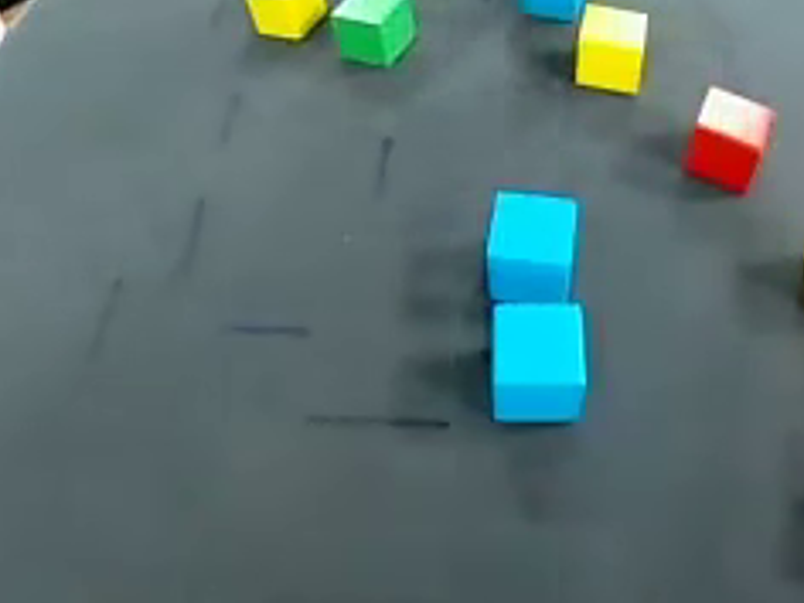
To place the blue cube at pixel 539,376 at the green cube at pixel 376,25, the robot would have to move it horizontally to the left in the image.
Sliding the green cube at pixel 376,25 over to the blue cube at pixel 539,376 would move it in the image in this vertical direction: down.
